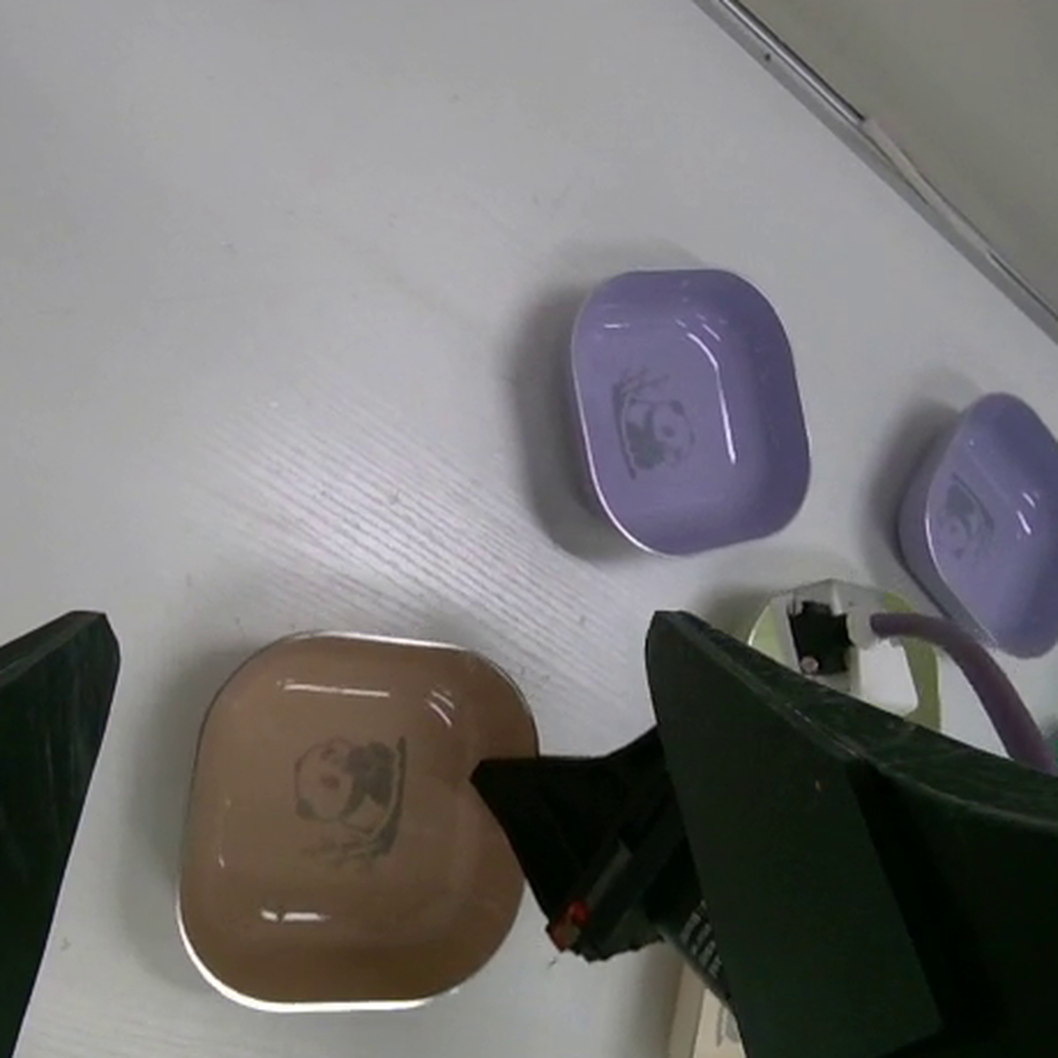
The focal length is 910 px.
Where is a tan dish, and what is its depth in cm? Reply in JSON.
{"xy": [351, 881], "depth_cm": 38.4}
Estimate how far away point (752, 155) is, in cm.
52.7
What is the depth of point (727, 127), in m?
0.521
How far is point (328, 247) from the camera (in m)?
0.412
